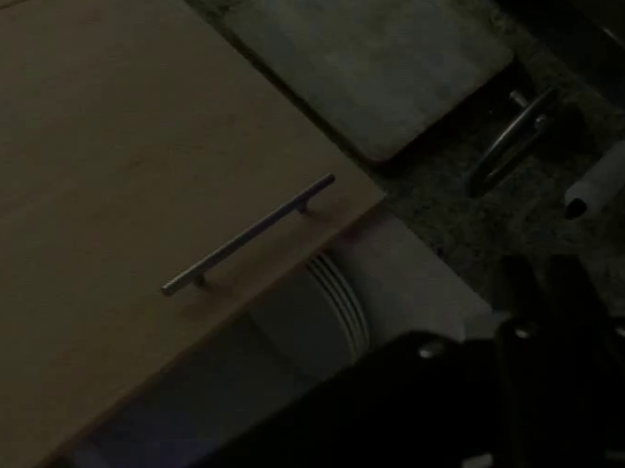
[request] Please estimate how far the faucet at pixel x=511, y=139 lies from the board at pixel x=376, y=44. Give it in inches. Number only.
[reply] 15.8
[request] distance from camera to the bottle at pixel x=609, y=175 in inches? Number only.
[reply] 42.1
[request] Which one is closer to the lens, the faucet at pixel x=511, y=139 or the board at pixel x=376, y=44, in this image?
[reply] faucet
